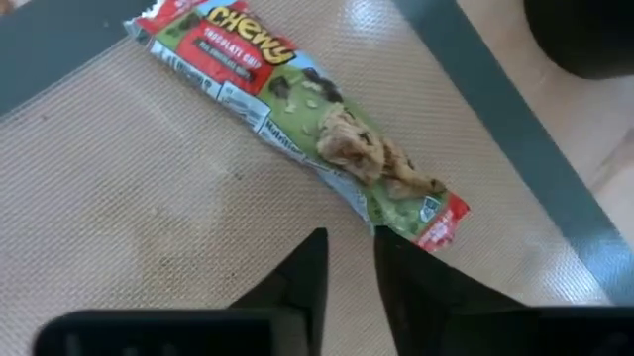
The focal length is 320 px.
Question: how far is the surface at [485, 100] from the surface at [233, 220] in real life
Answer: Roughly 135 mm.

Question: Measure how far the surface at [198, 268] and the surface at [562, 29] are from each other.
Answer: Approximately 196 mm.

Question: Measure how far the surface at [528, 139] and the surface at [58, 134] are from each other.
Answer: ~213 mm

Question: Compared with the surface at [233, 220], is the surface at [590, 134] closer to the camera?
Answer: Nope

Question: What distance is the surface at [58, 134] from the camera at?
Answer: 120 mm.

